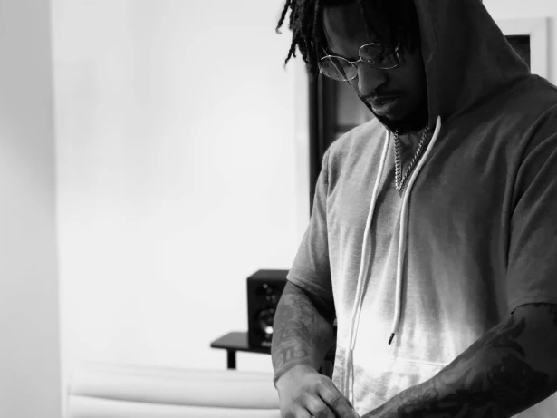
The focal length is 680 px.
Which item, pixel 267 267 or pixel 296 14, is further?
pixel 267 267

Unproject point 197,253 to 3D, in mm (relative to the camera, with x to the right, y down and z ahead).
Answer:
(-346, 191, 2923)

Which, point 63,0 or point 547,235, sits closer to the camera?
point 547,235

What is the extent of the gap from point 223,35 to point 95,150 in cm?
78

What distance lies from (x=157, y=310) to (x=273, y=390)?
1800 mm

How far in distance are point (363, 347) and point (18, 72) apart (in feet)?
7.61

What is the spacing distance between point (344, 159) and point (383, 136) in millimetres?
84

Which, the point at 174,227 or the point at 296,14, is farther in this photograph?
the point at 174,227

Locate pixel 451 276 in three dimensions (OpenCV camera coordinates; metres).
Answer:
(0.23, 0.09, 0.92)

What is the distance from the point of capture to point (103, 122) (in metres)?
3.01

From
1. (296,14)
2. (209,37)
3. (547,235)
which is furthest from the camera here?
(209,37)

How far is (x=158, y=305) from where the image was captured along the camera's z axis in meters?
3.01

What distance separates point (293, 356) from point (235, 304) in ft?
6.12

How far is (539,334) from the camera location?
30.7 inches

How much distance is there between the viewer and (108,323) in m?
3.10

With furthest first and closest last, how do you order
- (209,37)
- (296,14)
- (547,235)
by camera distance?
(209,37) → (296,14) → (547,235)

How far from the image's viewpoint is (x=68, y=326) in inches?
125

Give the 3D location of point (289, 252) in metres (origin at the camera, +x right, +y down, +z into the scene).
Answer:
(0.04, 0.18, 2.79)

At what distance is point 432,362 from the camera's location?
95 cm

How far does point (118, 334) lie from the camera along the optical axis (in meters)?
3.09

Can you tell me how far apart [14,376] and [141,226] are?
0.83m

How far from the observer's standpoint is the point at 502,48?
0.93m

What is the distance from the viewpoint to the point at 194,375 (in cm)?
136
